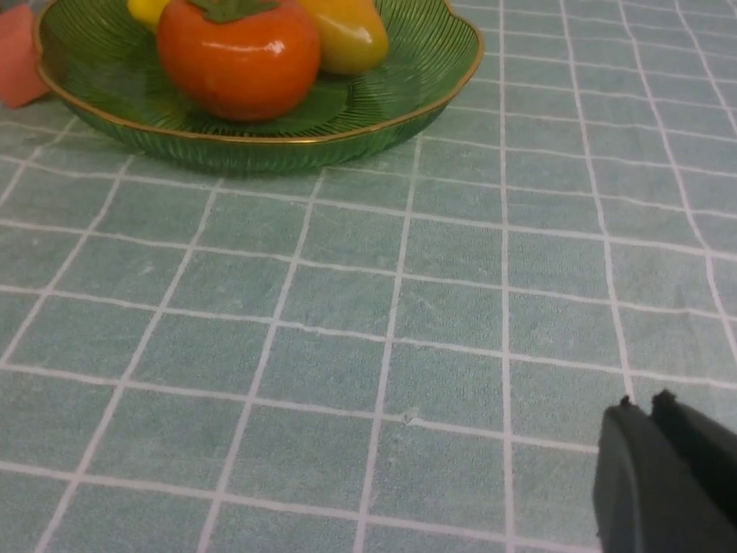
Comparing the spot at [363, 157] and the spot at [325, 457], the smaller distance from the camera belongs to the spot at [325, 457].
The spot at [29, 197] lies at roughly 34.2 cm from the camera.
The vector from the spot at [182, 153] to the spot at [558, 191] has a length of 19.4 cm.
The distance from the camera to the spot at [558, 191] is 37.0 cm.
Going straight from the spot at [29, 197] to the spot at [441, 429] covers 23.0 cm.
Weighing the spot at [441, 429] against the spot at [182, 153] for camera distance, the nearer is the spot at [441, 429].
